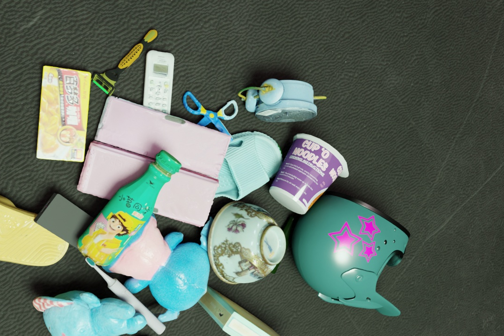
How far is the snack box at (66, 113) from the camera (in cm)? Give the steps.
Endpoints: (67, 68), (60, 160)
Real span ≈ 15.4 cm
Span in the image = √((67 - 60)² + (160 - 68)²) = 92 px
Focal length ≈ 430 px
Distance from the camera = focal length · real span / span in the image = 430 · 15.4 / 92 = 72.0 cm
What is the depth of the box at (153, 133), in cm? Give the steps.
Endpoints: (89, 144), (218, 183)
Real span ≈ 23.5 cm
Span in the image = √((218 - 89)² + (183 - 144)²) = 135 px
Distance from the camera = focal length · real span / span in the image = 430 · 23.5 / 135 = 74.9 cm
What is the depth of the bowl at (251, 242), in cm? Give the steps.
Endpoints: (239, 201), (239, 284)
Real span ≈ 15.5 cm
Span in the image = 284 - 201 = 83 px
Distance from the camera = focal length · real span / span in the image = 430 · 15.5 / 83 = 80.3 cm
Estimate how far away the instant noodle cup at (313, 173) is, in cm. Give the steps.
Endpoints: (326, 142), (293, 212)
Real span ≈ 15.1 cm
Span in the image = √((326 - 293)² + (212 - 142)²) = 77 px
Distance from the camera = focal length · real span / span in the image = 430 · 15.1 / 77 = 84.3 cm
